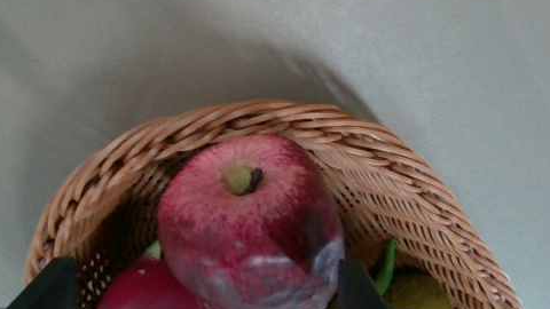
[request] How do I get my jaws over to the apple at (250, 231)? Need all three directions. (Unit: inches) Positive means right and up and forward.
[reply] 0.6, 0.8, -0.1
